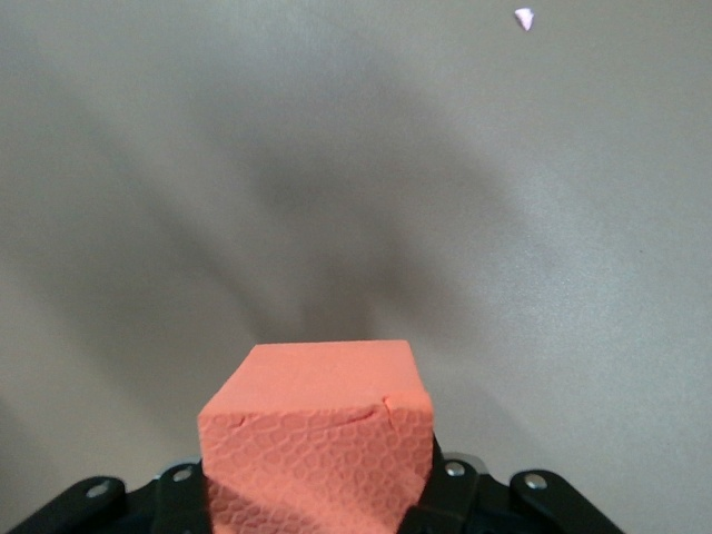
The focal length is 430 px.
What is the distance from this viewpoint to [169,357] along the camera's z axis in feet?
0.888

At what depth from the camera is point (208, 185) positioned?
0.819 ft

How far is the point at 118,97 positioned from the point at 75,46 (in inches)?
1.64

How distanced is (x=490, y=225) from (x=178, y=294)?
0.186m

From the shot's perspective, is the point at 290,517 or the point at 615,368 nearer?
the point at 290,517

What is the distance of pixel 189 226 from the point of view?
25.5 centimetres

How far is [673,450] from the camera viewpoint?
21.4 cm

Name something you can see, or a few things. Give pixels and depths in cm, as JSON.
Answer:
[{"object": "red block", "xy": [317, 441], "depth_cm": 10.6}]

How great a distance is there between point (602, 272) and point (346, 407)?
0.165 meters

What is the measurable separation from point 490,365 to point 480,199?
0.287 feet

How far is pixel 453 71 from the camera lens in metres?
0.213

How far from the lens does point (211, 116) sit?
244 millimetres

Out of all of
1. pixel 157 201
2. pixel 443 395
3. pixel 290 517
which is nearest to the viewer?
pixel 290 517

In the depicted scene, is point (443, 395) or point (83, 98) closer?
point (443, 395)

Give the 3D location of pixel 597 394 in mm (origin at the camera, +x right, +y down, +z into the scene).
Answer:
(122, 64, 218)

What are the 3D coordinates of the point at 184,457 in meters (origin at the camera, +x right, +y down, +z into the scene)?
(-0.114, 0.123, 0.279)

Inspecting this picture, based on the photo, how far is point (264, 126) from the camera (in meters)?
0.238

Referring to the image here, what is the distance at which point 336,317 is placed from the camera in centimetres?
24.3
